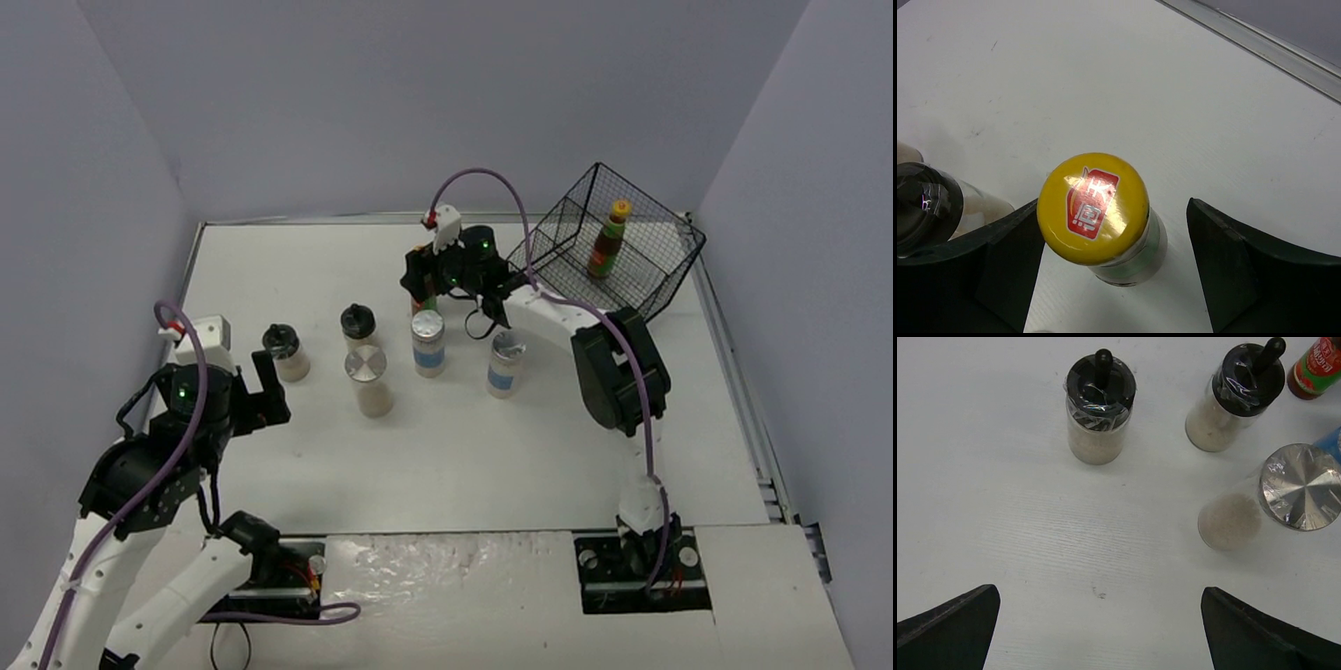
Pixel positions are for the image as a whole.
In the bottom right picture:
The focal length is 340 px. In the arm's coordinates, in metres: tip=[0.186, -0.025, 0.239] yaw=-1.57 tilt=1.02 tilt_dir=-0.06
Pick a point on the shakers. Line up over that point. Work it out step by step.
Shakers: at (1099, 407)
Where the gripper would land: (1086, 596)
Gap right in the picture ≈ 0.006 m
Gap up in the picture ≈ 0.156 m
Picture right, in the arm's axes = (cos(yaw), sin(yaw)) = (cos(-1.57), sin(-1.57)) = (0.001, -1.000)
Picture up, in the arm's axes = (-sin(yaw), cos(yaw)) = (1.000, 0.001)
Move = gap right × picture right + gap up × picture up = 0.006 × (0.001, -1.000) + 0.156 × (1.000, 0.001) = (0.156, -0.006) m
Target = tip + move = (0.186, -0.025) + (0.156, -0.006) = (0.342, -0.031) m
Distance to move = √(0.156² + (-0.006)²) = 0.156 m
Lined up before moving (within 0.02 m)? 0.156 ≥ 0.02, so no
